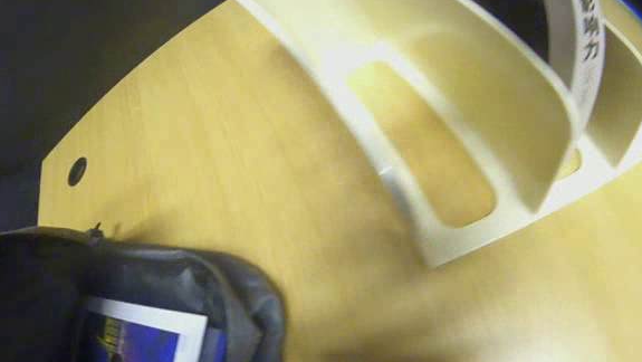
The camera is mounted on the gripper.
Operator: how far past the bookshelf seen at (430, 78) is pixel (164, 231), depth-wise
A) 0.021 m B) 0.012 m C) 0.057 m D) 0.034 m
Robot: C
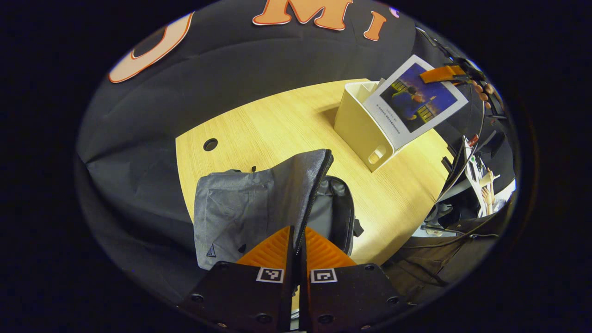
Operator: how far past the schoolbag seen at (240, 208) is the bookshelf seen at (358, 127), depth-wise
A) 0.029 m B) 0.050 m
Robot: B
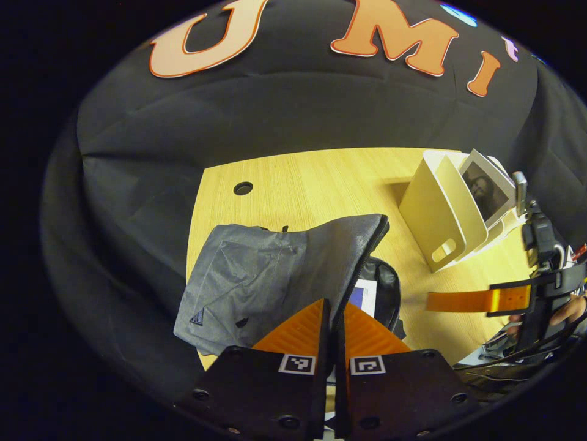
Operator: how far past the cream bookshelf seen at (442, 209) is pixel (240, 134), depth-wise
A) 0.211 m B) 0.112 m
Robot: A
